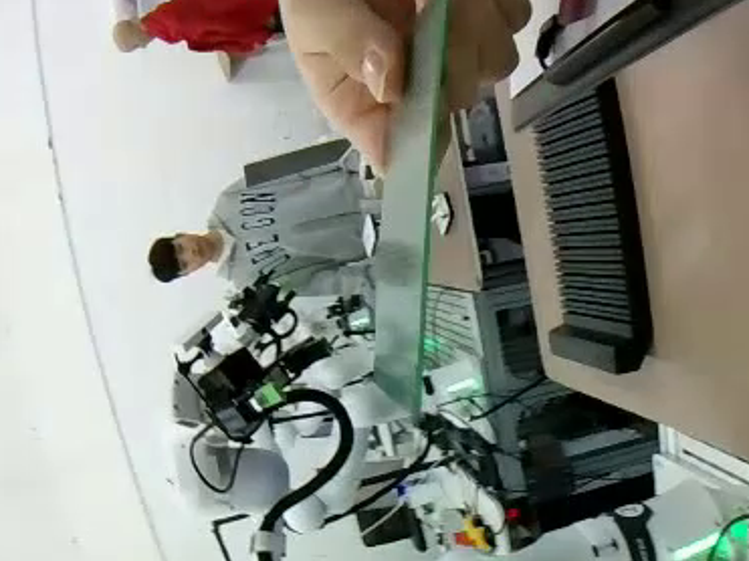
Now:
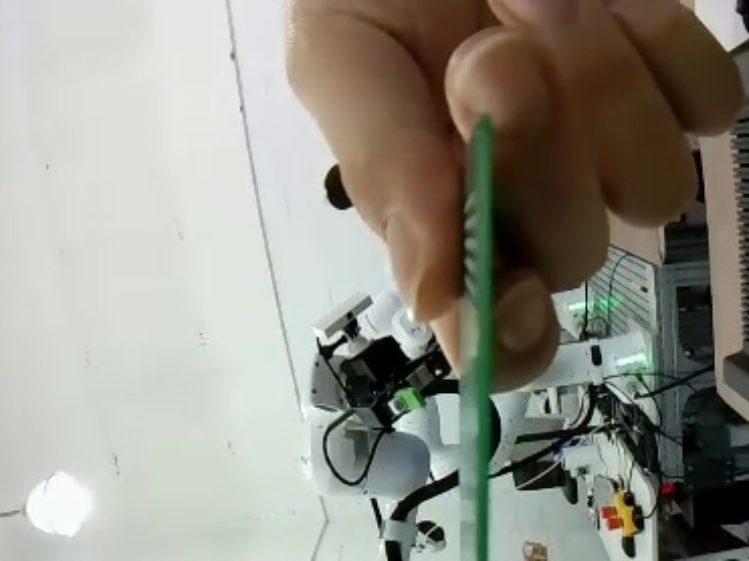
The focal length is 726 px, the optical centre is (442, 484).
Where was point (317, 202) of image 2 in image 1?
[142, 280]
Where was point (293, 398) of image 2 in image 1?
[132, 489]
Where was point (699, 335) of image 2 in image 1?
[523, 362]
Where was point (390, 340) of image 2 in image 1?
[243, 351]
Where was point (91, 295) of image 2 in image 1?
out of view
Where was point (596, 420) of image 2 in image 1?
[435, 456]
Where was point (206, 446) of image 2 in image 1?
[53, 544]
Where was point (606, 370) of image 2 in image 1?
[439, 398]
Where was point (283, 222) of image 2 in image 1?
[107, 308]
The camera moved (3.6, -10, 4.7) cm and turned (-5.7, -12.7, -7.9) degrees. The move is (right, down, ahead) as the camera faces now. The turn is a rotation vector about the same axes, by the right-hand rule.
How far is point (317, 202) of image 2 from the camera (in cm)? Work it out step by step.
In image 1: (142, 280)
Lens distortion: too large to triangulate
Depth by eye: about 428.4 cm
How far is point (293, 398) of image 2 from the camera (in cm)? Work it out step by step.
In image 1: (132, 489)
Lens distortion: too large to triangulate
Depth by eye: about 489.6 cm
